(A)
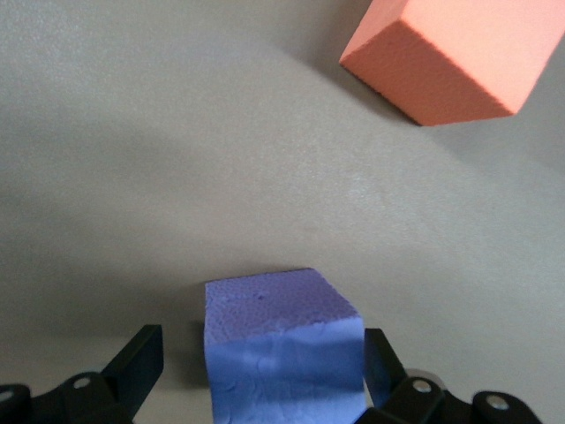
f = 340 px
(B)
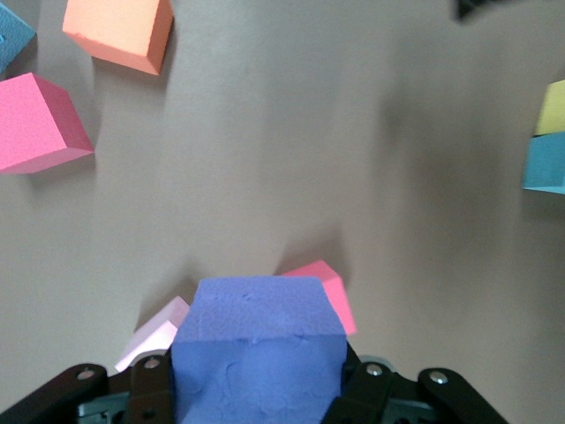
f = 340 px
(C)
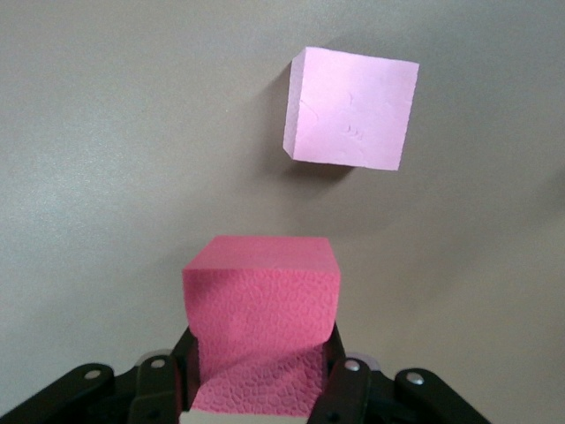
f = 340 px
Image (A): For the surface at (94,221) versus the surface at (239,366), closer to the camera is the surface at (239,366).
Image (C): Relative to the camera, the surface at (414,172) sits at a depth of 0.266 meters.
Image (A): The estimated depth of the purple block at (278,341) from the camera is 0.119 meters.
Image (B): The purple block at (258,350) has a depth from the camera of 0.109 meters.
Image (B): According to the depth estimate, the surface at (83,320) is 0.346 meters from the camera.
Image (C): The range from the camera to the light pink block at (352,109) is 0.187 meters.
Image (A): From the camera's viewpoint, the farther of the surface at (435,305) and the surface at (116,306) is the surface at (435,305).
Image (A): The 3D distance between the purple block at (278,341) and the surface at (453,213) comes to 0.134 meters.
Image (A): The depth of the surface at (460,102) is 0.141 meters.
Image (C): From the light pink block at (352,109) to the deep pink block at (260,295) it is 0.118 meters.
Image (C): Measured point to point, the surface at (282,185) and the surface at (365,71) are 0.103 meters apart.
